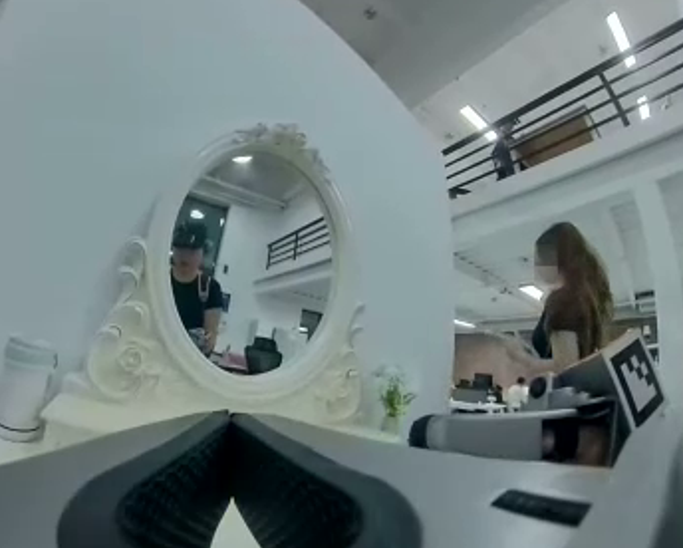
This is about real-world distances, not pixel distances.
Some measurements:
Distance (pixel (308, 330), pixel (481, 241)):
3.800 meters
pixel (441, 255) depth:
1.321 meters
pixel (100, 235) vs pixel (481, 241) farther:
pixel (481, 241)
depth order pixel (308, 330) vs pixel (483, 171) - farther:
pixel (483, 171)
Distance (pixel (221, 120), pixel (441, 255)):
1.016 meters
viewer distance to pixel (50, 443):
0.271 meters
